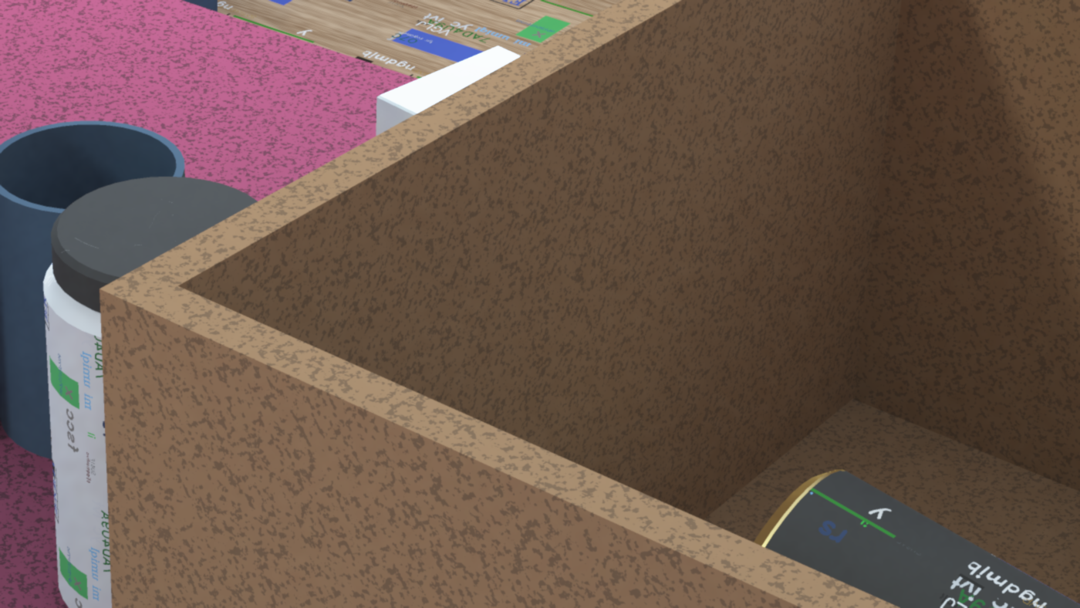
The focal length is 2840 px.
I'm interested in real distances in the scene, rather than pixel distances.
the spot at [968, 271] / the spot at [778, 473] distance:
0.10 metres
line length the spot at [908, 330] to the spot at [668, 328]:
0.15 metres
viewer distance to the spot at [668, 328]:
0.94 metres
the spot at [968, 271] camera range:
1.03 metres
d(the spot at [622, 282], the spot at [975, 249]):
0.18 metres
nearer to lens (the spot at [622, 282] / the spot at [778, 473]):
the spot at [622, 282]
